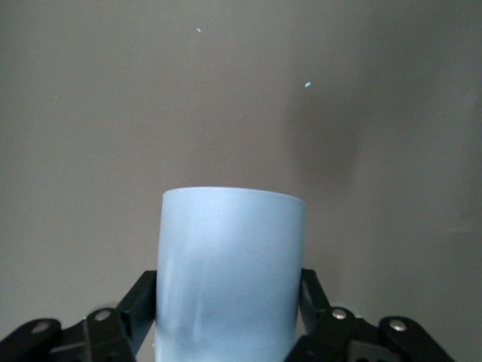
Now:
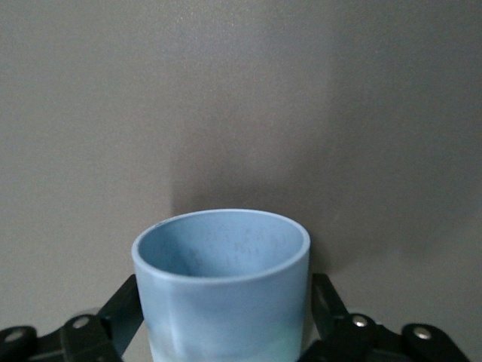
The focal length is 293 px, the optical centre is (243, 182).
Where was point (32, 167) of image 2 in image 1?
[121, 180]
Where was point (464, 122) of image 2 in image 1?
[314, 175]
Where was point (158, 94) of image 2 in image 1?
[188, 152]
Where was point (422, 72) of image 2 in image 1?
[299, 153]
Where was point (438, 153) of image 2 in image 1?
[304, 186]
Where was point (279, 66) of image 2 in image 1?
[242, 145]
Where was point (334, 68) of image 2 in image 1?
[265, 148]
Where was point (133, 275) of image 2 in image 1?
on the gripper
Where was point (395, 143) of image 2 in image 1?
[288, 181]
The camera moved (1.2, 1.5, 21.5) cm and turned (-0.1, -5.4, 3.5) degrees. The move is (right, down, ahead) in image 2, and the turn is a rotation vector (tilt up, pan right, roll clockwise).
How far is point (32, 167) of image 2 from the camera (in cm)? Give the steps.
In image 1: (121, 180)
Lens distortion: small
Corrected for the turn = (121, 180) rotated by (0.1, 5.4, -3.5) degrees = (152, 186)
Shift in x = 152 - 32 = 120 px
Pixels from centre = 152 - 243 = -91 px
Depth = (focal length * move right - pixels from centre * move ahead) / shift = (293 * 1.2 - (-91) * 21.5) / 120 = (351.6 - (-1956.5)) / 120 = 2308.1 / 120 = 19.2 cm
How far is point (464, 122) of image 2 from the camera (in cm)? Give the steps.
In image 1: (314, 175)
Lens distortion: small
Corrected for the turn = (314, 175) rotated by (0.1, 5.4, -3.5) degrees = (343, 169)
Shift in x = 343 - 464 = -121 px
Pixels from centre = 343 - 243 = 100 px
Depth = (focal length * move right - pixels from centre * move ahead) / shift = (293 * 1.2 - 100 * 21.5) / (-121) = (351.6 - 2150) / (-121) = -1798.4 / (-121) = 14.9 cm
